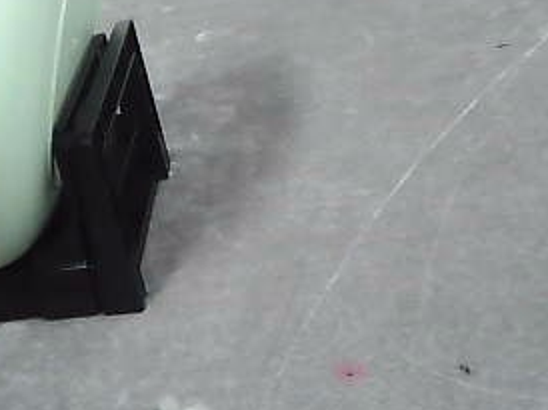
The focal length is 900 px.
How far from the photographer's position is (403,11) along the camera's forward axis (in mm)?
565

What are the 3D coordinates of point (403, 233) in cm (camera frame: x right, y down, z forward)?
(5.2, 1.1, 37.0)

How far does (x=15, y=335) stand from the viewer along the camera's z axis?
13.90 inches

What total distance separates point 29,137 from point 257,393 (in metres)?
0.115

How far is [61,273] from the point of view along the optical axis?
1.142 ft

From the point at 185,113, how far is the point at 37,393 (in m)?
0.219

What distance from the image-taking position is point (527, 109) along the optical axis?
43.7 centimetres

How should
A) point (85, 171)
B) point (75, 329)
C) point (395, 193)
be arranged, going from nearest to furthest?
point (85, 171), point (75, 329), point (395, 193)

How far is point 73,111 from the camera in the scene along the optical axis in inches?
13.05

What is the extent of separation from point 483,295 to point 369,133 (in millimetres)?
136

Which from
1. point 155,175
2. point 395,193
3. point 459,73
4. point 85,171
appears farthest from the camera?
point 459,73

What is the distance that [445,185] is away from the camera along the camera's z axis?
1.295 feet

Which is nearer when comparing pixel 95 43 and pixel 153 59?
pixel 95 43

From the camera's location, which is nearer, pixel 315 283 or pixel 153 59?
pixel 315 283

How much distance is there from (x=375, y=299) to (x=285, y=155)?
0.123 metres

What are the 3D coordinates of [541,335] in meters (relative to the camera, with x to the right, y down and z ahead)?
(0.088, 0.043, 0.308)

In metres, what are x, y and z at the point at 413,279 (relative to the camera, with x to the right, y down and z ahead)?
(0.052, 0.028, 0.343)

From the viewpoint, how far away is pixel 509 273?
1.109 feet

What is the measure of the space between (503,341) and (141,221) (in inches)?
6.33

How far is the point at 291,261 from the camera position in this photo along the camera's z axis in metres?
0.366

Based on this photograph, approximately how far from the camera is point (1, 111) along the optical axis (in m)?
0.275

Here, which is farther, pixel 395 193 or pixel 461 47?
pixel 461 47

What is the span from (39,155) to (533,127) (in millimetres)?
228
